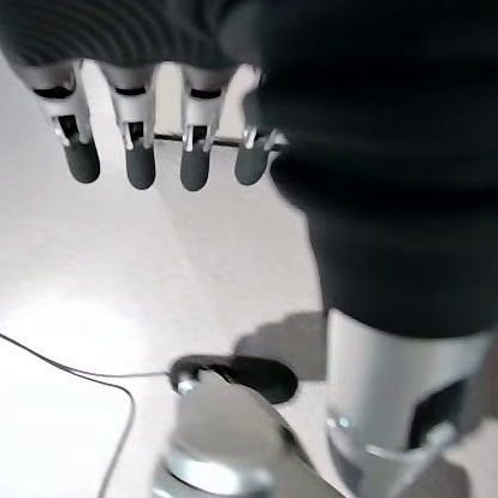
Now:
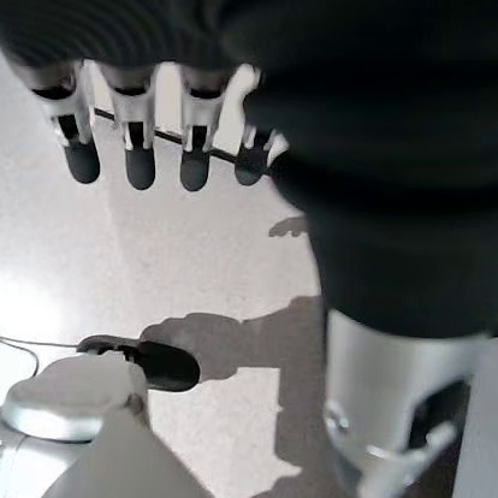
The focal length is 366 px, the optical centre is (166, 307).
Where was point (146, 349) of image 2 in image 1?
[237, 365]
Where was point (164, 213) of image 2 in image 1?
[228, 220]
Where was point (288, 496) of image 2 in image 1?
out of view
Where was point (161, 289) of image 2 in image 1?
[240, 299]
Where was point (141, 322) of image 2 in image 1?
[226, 337]
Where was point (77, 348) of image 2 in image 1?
[168, 374]
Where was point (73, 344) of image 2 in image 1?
[163, 371]
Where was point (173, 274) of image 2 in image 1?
[250, 281]
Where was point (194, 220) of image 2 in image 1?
[261, 221]
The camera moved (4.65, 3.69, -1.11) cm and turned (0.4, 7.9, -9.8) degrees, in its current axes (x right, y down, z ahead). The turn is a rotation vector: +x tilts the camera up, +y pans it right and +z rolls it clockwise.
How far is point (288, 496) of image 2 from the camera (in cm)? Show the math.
Same point in image 1: out of view, so can't triangulate
Depth by eye ≈ 59.2 cm
